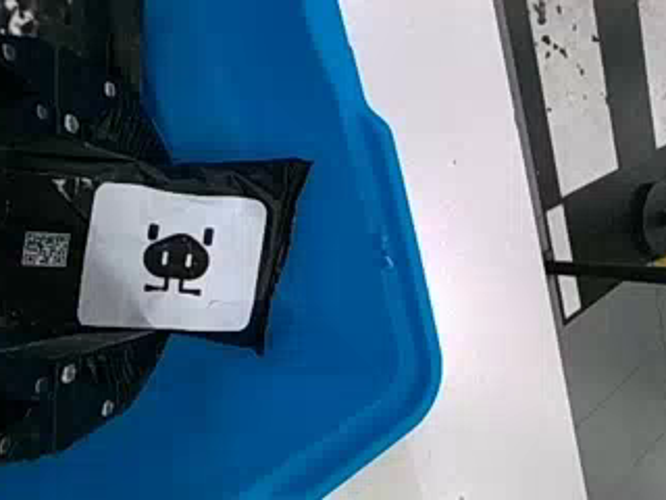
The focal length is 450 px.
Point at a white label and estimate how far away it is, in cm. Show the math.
Position in the image: (175, 244)
Endpoints: (87, 252), (256, 272)
Apparent size = sqrt((256 - 87)^2 + (272 - 252)^2) = 170 px
Real size: about 6.0 cm
Depth = focal length * real size / apparent size = 450 * 6.0 / 170 = 15.9 cm
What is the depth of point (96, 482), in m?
0.16
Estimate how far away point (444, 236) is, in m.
0.28
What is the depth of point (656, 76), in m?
1.93
